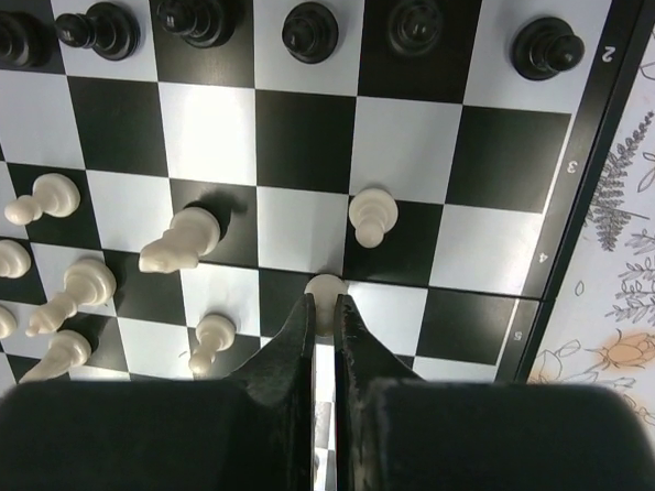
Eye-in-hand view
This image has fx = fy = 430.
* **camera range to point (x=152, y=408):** 0.03 m
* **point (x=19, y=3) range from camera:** 0.13 m
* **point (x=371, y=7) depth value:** 0.12 m
